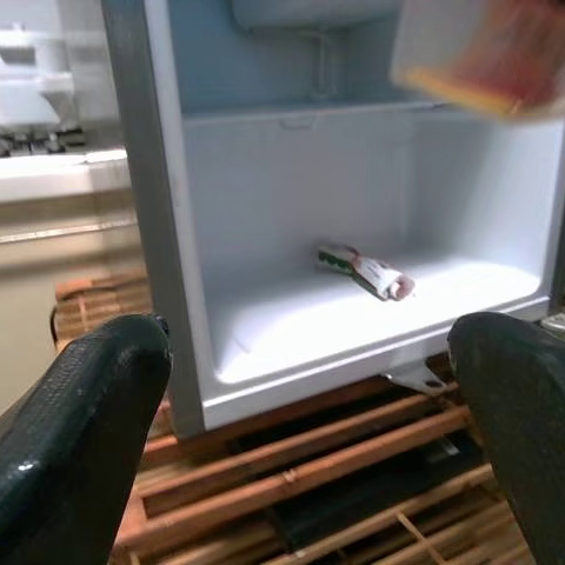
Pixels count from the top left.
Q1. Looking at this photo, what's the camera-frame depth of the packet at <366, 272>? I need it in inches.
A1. Approximately 20.0 in.

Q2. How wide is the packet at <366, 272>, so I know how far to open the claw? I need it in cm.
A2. Approximately 3.1 cm.

